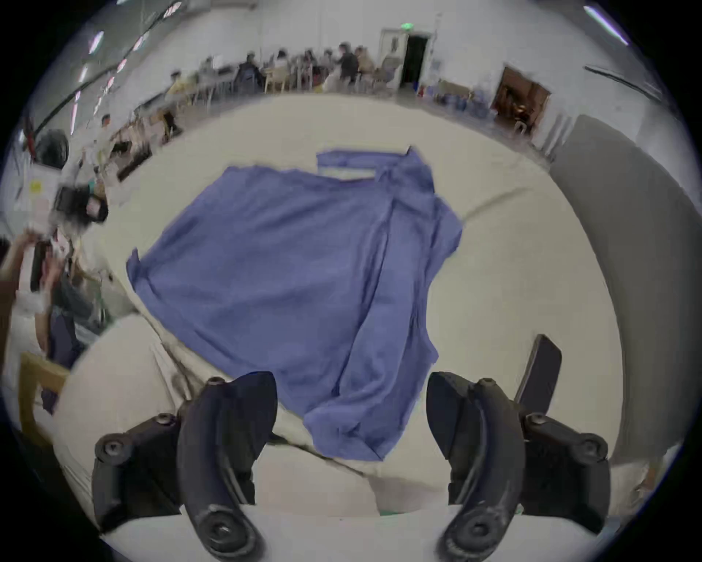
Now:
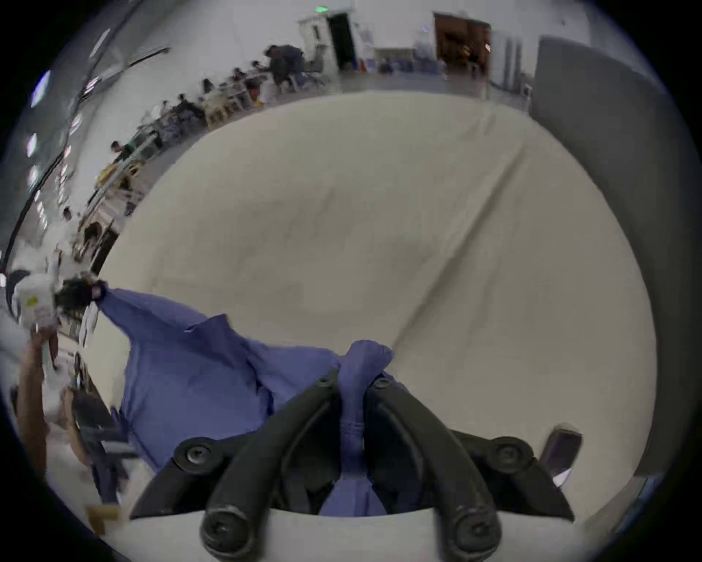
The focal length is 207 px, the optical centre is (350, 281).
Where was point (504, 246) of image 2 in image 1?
[497, 225]
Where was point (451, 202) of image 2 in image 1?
[463, 196]
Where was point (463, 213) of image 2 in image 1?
[470, 203]
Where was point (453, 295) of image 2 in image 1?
[463, 240]
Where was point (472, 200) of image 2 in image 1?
[477, 198]
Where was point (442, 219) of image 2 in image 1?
[457, 203]
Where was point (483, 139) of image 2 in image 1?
[491, 165]
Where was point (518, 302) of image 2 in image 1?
[505, 255]
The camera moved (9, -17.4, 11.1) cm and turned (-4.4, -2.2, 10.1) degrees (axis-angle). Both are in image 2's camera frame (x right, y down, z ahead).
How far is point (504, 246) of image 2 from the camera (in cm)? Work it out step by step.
In image 1: (497, 225)
Lens distortion: too large to triangulate
Depth by eye ~ 28.6 cm
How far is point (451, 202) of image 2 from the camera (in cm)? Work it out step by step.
In image 1: (463, 196)
Lens distortion: too large to triangulate
Depth by eye ~ 34.5 cm
